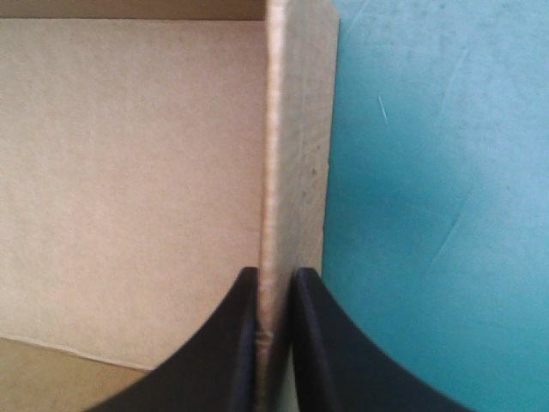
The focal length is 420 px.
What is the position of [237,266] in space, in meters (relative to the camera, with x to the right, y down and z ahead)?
(-0.017, 0.038, 0.201)

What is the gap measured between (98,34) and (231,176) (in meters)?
0.087

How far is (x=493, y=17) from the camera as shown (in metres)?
0.155

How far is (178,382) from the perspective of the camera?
2.62 inches

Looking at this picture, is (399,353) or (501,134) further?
(399,353)

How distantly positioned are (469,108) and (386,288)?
8.2 centimetres

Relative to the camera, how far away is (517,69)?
156 mm

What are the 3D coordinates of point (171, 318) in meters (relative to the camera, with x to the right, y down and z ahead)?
(-0.052, 0.067, 0.216)

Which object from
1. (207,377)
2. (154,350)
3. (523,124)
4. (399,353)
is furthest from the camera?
(154,350)

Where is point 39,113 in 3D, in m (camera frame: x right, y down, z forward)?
(-0.116, -0.036, 0.213)

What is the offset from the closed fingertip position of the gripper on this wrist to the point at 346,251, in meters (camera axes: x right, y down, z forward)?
(0.031, -0.003, 0.065)

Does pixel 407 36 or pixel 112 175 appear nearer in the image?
pixel 407 36

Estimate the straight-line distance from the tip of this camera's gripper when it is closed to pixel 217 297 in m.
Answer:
0.092

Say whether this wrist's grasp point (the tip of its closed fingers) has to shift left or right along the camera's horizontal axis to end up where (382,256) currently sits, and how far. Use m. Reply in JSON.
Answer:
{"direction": "right", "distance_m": 0.046}

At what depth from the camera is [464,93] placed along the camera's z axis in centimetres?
16.2

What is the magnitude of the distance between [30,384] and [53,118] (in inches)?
5.29

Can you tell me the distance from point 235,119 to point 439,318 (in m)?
0.123

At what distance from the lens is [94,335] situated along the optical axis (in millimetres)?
229

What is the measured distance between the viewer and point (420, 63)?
16.4 cm

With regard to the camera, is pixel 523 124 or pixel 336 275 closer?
pixel 523 124

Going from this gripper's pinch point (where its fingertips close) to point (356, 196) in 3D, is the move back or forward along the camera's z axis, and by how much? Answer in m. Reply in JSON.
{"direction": "forward", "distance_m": 0.059}

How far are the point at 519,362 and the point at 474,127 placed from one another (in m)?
0.100

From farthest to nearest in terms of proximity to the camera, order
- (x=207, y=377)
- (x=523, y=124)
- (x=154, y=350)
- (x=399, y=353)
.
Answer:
(x=154, y=350) > (x=399, y=353) > (x=523, y=124) > (x=207, y=377)

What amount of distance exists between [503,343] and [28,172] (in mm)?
239

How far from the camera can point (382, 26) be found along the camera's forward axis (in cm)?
16.5

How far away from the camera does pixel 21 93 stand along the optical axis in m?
0.213

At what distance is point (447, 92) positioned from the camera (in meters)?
0.164
